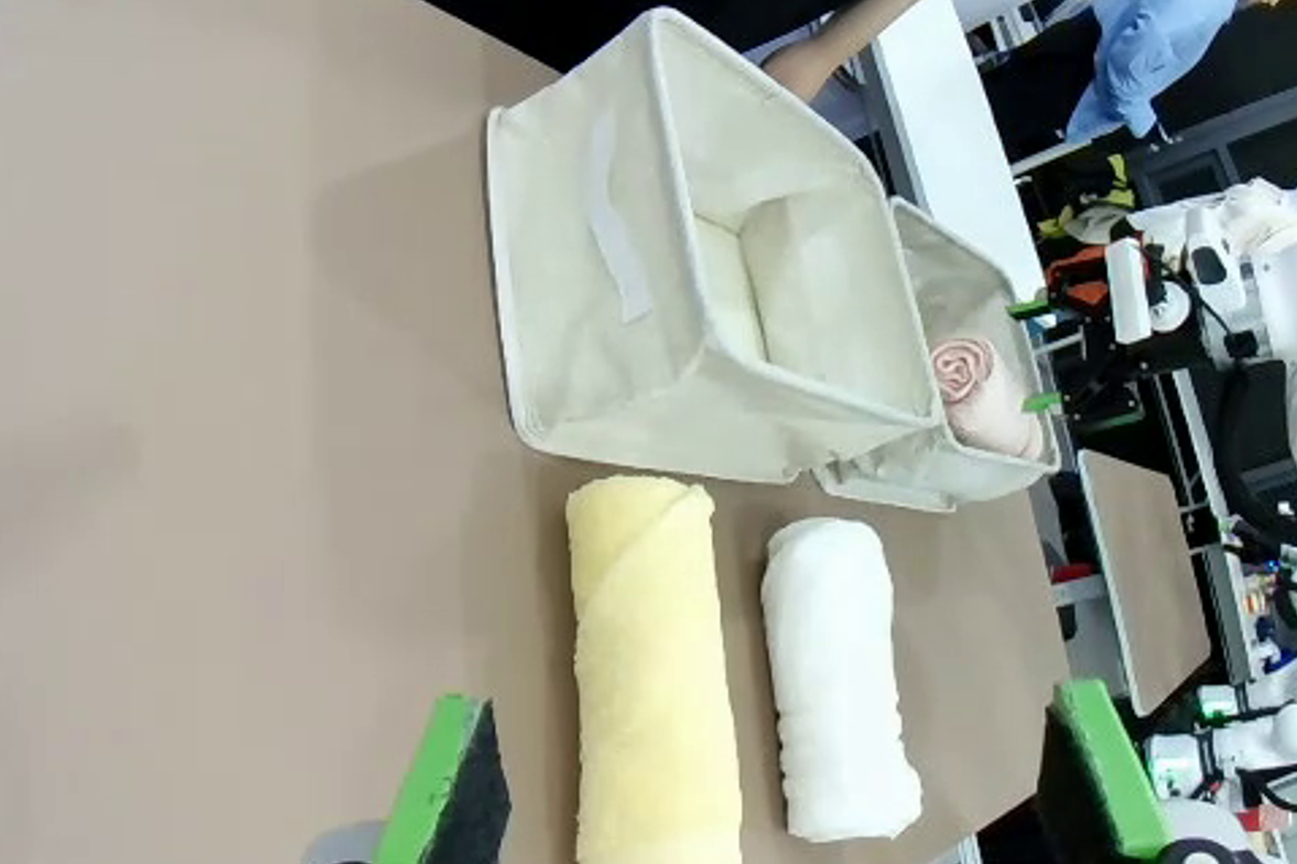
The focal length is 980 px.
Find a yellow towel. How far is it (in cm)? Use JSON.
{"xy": [637, 683], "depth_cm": 45.4}
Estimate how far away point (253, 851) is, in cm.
31.5
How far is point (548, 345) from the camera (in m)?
0.519
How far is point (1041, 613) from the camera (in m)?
1.157
